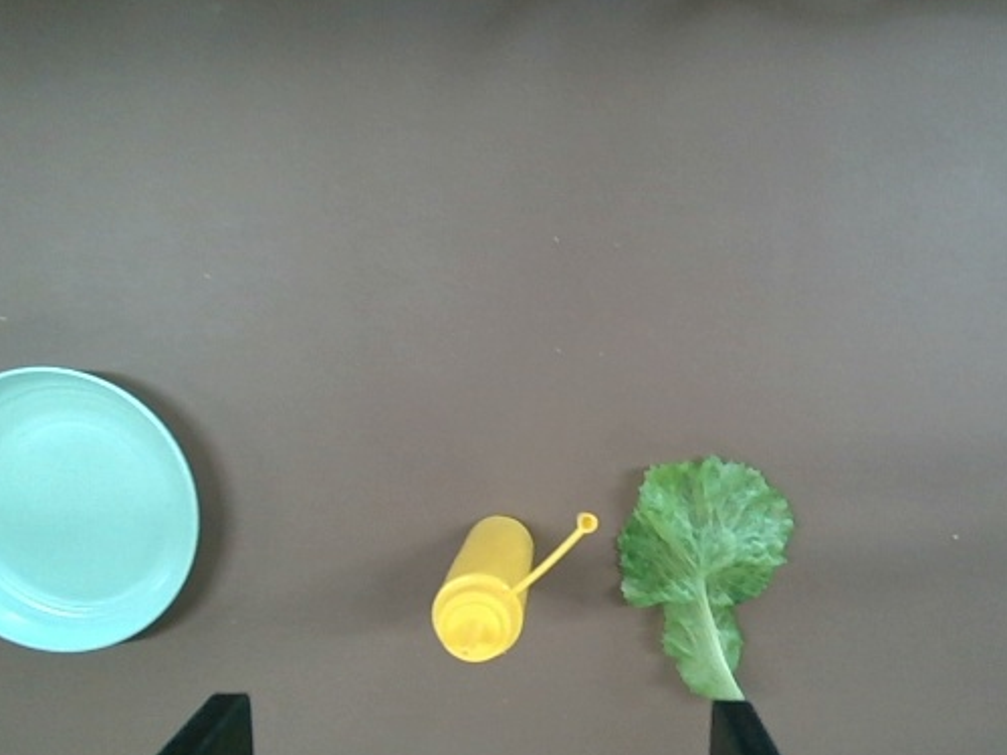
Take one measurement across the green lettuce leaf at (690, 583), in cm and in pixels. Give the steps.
Physical size ≈ 13.8 cm
Opposite edges: (668, 655), (728, 462)
Apparent size = √((728 − 668)² + (655 − 462)²) = 202 px
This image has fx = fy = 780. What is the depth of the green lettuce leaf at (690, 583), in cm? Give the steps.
Distance = focal length × physical size / apparent size = 780 × 13.8 / 202 = 53.3 cm
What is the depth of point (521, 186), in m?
0.517
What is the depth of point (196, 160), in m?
0.520
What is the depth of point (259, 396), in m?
0.539
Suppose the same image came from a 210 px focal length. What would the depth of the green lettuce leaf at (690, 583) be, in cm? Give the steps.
Distance = focal length × physical size / apparent size = 210 × 13.8 / 202 = 14.3 cm
